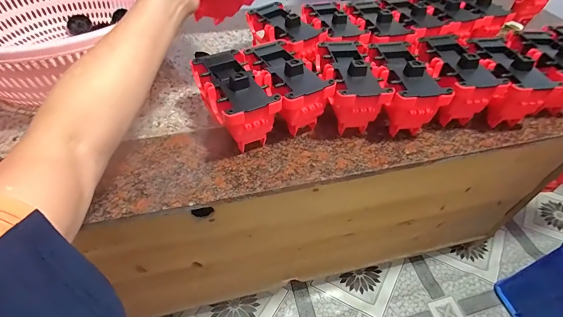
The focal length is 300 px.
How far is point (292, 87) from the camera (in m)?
0.426
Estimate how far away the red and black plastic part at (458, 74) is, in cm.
49.4
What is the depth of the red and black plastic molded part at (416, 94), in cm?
47.8
